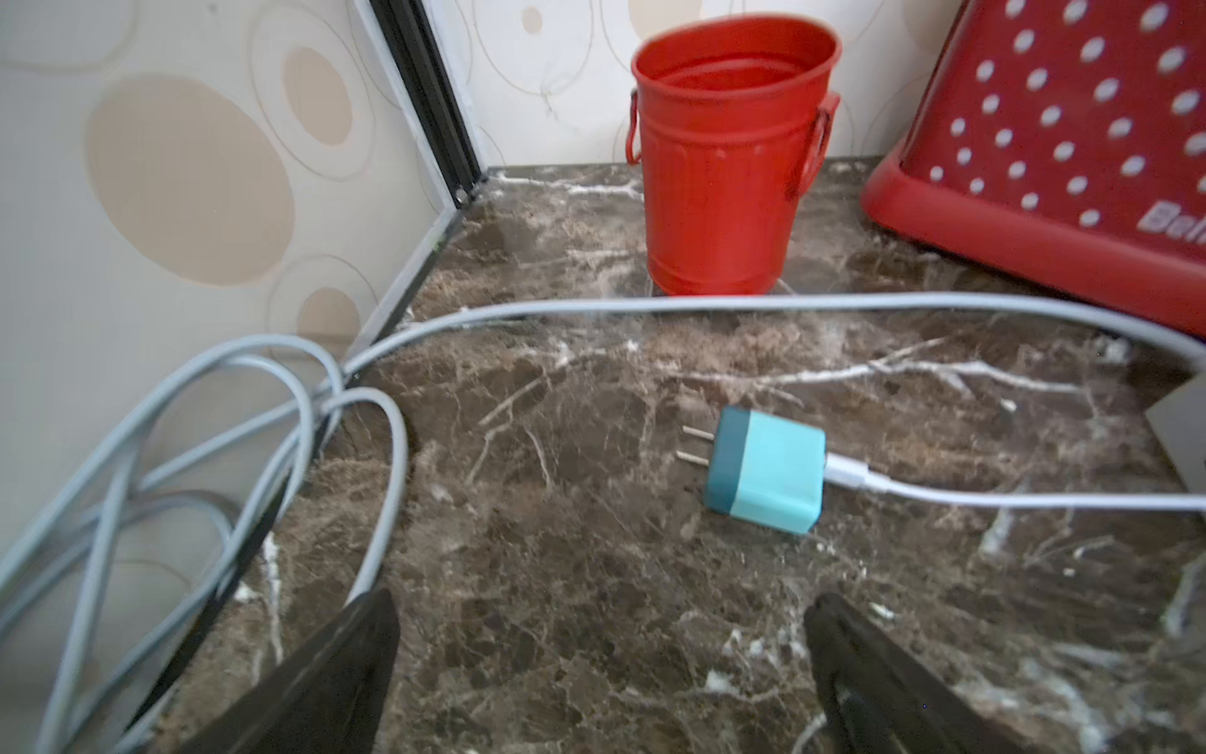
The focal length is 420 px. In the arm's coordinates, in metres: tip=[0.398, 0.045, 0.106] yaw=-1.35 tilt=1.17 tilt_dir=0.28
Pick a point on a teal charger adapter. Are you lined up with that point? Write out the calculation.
Teal charger adapter: pixel (768, 451)
Spot straight below the gripper: (631, 672)
Error right in the image ≈ 0.065 m
Error up in the image ≈ 0.070 m
Image right, in the arm's axes = (cos(yaw), sin(yaw)) = (cos(-1.35), sin(-1.35)) = (0.219, -0.976)
Image up, in the arm's axes = (-sin(yaw), cos(yaw)) = (0.976, 0.219)
Move = error right × image right + error up × image up = 0.065 × (0.219, -0.976) + 0.070 × (0.976, 0.219) = (0.083, -0.048) m
Goal = tip + move = (0.398, 0.045) + (0.083, -0.048) = (0.481, -0.003) m
Distance to move = √(0.083² + (-0.048)²) = 0.096 m
Lined up (within 0.02 m)? 0.096 ≥ 0.02, so no
